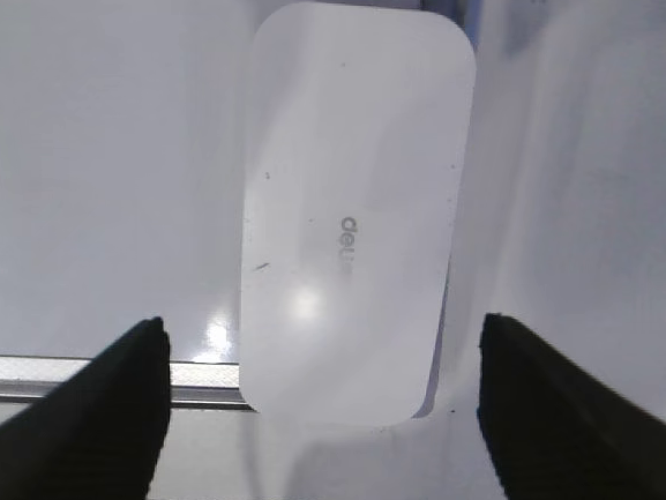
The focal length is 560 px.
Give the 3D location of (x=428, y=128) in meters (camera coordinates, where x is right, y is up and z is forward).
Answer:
(0.027, 0.034, 0.157)

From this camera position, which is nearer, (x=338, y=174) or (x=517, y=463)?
(x=517, y=463)

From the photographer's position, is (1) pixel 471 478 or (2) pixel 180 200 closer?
(2) pixel 180 200

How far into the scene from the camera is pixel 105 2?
6.83 inches

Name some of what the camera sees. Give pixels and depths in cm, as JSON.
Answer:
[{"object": "eraser", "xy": [356, 209], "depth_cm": 16.3}]

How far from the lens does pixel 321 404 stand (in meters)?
0.190

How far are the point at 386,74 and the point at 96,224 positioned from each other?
4.50 inches

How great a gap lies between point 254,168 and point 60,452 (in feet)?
0.330

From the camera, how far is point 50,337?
0.214 m

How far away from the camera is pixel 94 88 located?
18.3 cm

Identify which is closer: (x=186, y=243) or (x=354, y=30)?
(x=354, y=30)

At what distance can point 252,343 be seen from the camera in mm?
180

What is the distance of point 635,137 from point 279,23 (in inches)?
5.17

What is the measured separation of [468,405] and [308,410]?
8.3 centimetres

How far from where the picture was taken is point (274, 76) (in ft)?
0.509

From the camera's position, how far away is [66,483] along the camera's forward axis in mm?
75

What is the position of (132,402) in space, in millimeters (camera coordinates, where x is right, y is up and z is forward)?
(-34, -26, 97)

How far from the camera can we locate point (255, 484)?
0.253m
